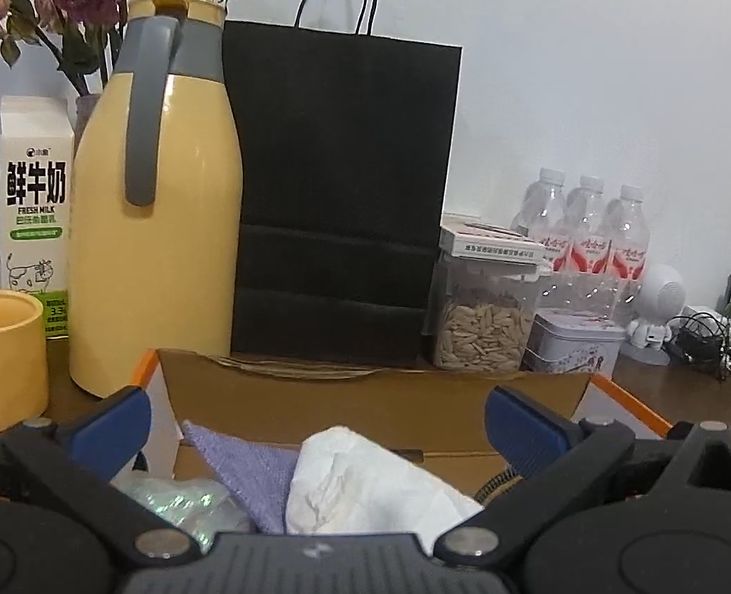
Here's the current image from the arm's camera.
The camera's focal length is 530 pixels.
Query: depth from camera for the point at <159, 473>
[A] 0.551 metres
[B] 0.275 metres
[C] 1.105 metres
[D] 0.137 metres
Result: B
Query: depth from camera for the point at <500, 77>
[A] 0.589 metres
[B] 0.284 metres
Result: A
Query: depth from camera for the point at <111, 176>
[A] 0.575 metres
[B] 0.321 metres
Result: B
